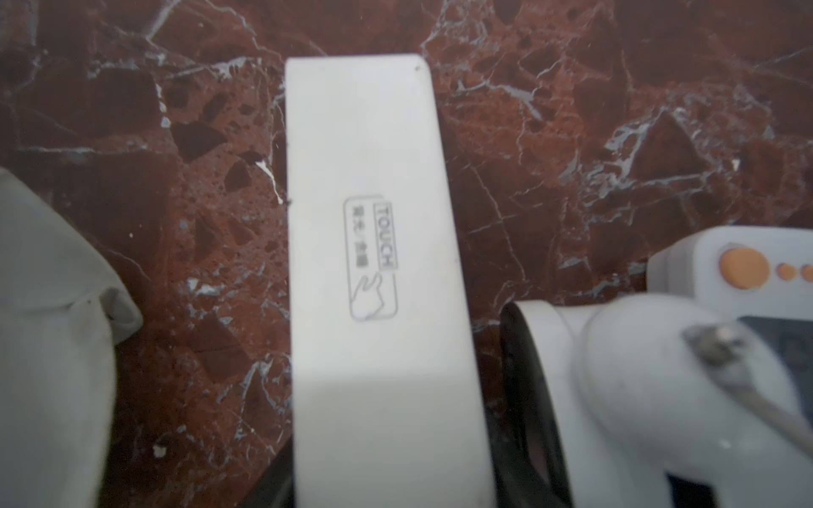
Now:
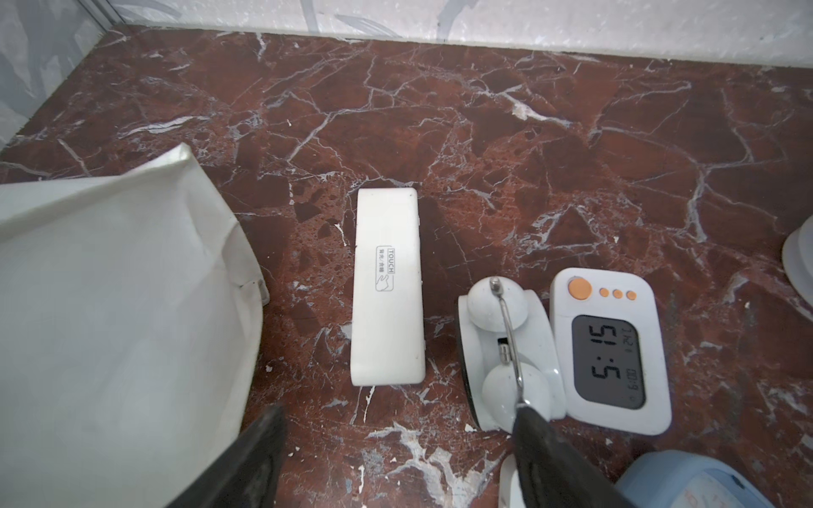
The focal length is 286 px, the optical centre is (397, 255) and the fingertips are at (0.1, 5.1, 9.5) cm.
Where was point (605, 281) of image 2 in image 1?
[785, 251]
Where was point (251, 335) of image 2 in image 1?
[89, 426]
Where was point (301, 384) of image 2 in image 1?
[226, 472]
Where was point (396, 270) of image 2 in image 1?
[401, 259]
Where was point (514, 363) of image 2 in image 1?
out of view
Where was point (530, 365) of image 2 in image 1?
out of view
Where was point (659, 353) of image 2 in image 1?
out of view
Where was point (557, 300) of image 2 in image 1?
[700, 291]
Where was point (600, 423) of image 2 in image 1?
out of view
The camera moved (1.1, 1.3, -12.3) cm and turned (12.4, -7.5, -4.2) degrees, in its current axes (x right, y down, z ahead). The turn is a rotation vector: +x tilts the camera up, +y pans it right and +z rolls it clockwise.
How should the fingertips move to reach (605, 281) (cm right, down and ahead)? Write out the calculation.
Match in image 1: (785, 251)
Lens distortion: small
Corrected for the turn = (785, 251) rotated by (-12.4, 7.5, 4.2) degrees = (931, 359)
Shift in x = 931 - 605 = 326 px
Pixels from centre = 931 - 397 = 534 px
Depth = (focal length * move right - pixels from centre * move ahead) / shift = (286 * 1.1 - 534 * (-12.3)) / 326 = (314.6 - (-6568.2)) / 326 = 6882.8 / 326 = 21.1 cm
Right of the camera = (x - centre x) * depth / focal length = (605 - 397) * 21.1 / 286 = 15.3 cm
Down from the camera = (y - centre y) * depth / focal length = (281 - 255) * 21.1 / 286 = 1.9 cm
From the fingertips = (right, down, depth) - fingertips = (15.3, 1.9, 21.1) - (0.1, 5.1, 9.5) = (15.2, -3.2, 11.6) cm
Between the fingers? no
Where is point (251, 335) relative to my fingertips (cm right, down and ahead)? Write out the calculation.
Match in image 1: (89, 426)
Lens distortion: small
Corrected for the turn = (89, 426) rotated by (-12.4, 7.5, 4.2) degrees = (110, 468)
Shift in x = 110 - 251 = -141 px
Pixels from centre = 110 - 397 = -287 px
Depth = (focal length * move right - pixels from centre * move ahead) / shift = (286 * 1.1 - (-287) * (-12.3)) / (-141) = (314.6 - 3530.1) / (-141) = -3215.5 / (-141) = 22.8 cm
Right of the camera ~ -11.6 cm
Down from the camera ~ 6.0 cm
From the fingertips = (right, down, depth) - fingertips = (-11.6, 6.0, 22.8) - (0.1, 5.1, 9.5) = (-11.7, 0.9, 13.3) cm
Between the fingers? no
